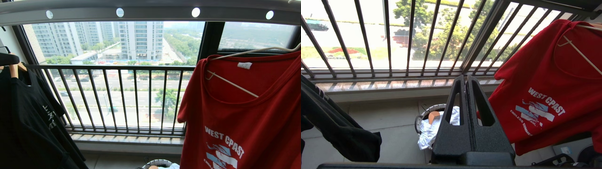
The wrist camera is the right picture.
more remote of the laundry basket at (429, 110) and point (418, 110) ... point (418, 110)
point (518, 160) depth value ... 5 ft
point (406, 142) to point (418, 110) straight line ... 1 ft
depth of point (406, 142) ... 4 ft
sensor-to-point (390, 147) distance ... 4 ft
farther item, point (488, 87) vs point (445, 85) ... point (488, 87)
